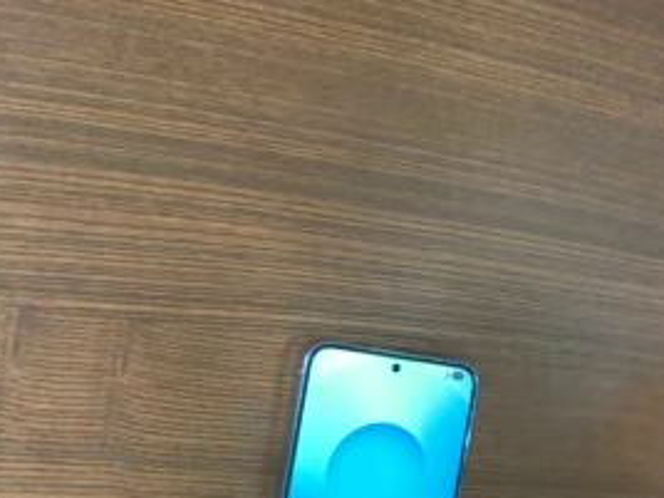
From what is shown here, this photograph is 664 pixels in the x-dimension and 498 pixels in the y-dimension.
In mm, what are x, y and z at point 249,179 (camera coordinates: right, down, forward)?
(-30, -25, 287)

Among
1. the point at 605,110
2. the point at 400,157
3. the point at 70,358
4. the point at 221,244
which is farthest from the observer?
the point at 605,110

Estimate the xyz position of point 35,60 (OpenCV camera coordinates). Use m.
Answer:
(-0.098, -0.062, 0.260)

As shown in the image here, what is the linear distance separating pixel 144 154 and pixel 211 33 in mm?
50

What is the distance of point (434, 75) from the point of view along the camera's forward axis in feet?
1.038

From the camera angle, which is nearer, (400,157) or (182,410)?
(182,410)

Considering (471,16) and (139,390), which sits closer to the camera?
(139,390)

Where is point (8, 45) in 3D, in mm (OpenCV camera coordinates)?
(-106, -67, 257)

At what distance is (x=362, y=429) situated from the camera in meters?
0.294

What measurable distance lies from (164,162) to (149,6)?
2.12 inches

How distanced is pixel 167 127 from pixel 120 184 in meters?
0.026

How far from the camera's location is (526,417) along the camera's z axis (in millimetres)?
331

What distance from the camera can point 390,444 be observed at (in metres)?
0.297

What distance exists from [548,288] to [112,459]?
0.185m

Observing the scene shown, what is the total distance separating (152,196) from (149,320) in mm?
43

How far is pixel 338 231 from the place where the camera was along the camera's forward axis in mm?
300

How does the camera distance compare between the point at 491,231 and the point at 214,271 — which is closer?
the point at 214,271

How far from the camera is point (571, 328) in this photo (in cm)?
34.0

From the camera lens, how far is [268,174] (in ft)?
0.952

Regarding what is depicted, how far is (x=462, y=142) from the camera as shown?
0.321m

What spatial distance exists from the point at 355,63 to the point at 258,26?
39 mm

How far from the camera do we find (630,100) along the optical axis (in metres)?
0.352

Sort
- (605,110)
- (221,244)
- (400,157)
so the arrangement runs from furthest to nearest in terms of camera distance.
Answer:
(605,110) > (400,157) > (221,244)
